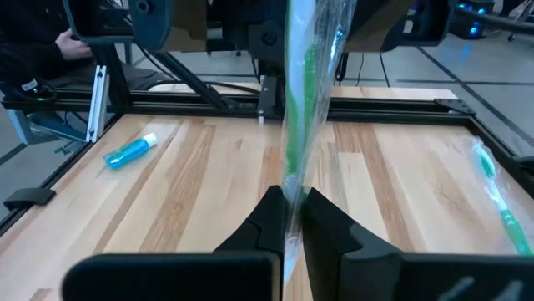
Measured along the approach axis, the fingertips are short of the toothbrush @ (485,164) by 0.117m.
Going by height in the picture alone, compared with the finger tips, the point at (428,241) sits lower.
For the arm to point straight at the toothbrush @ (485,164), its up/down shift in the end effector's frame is 0.036m down.
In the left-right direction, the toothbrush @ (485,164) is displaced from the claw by 0.177m right.
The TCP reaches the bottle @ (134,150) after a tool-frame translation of 0.240m left, 0.106m down and 0.340m forward.
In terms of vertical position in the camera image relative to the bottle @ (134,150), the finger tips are further down.
